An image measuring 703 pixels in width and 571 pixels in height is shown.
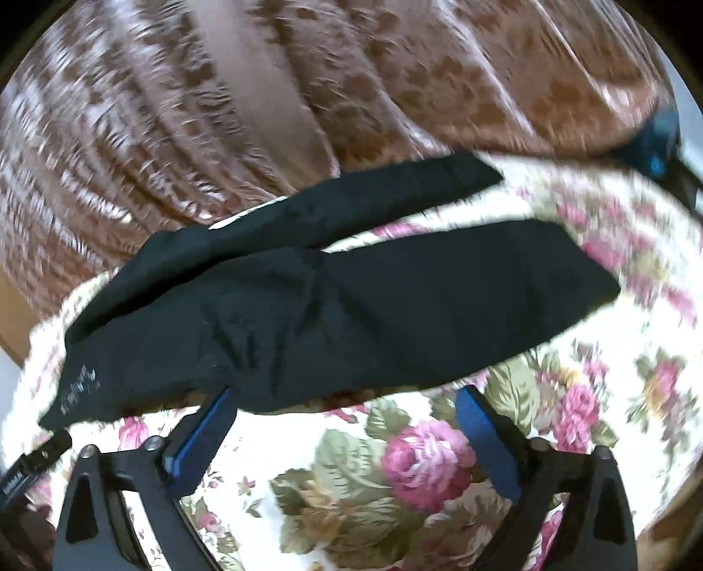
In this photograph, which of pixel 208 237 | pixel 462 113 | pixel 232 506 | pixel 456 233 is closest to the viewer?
pixel 232 506

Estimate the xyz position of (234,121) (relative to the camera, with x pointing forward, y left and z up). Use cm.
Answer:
(38.7, 20.8, 34.8)

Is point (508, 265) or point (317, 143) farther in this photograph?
point (317, 143)

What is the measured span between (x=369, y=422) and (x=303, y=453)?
4.7cm

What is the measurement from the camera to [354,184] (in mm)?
374

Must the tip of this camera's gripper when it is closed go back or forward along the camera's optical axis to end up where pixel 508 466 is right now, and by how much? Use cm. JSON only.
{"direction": "back", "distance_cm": 6.8}

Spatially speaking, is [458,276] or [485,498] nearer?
[485,498]

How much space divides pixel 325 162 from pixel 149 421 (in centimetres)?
43.8

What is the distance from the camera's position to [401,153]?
45.6cm

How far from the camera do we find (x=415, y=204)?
32.3 cm

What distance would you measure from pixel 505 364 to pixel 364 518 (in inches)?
5.39

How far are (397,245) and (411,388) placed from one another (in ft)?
0.483

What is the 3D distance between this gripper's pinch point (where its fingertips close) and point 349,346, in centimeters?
6.1

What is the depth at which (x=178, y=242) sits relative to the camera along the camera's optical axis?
35.9 cm

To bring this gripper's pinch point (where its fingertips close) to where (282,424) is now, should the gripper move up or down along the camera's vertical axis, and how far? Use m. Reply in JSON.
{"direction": "down", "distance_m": 0.046}

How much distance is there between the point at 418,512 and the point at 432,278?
0.591 ft

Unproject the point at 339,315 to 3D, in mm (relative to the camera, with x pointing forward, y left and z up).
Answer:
(210, 5, -7)

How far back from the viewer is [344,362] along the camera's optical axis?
18.2cm

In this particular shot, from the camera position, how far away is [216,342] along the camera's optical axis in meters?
0.228

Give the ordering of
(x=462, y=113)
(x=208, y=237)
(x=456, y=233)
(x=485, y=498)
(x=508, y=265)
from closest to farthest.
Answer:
(x=485, y=498)
(x=508, y=265)
(x=456, y=233)
(x=208, y=237)
(x=462, y=113)

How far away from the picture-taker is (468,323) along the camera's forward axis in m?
0.189

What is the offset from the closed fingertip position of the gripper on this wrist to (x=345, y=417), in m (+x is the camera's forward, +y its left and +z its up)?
(0.040, 0.001, -0.037)

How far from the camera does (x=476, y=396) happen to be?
0.098 metres

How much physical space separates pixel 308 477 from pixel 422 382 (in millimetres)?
97

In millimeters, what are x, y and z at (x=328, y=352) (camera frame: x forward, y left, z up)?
(189, 12, -33)

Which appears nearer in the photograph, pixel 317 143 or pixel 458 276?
pixel 458 276

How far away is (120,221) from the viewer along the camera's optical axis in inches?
16.38
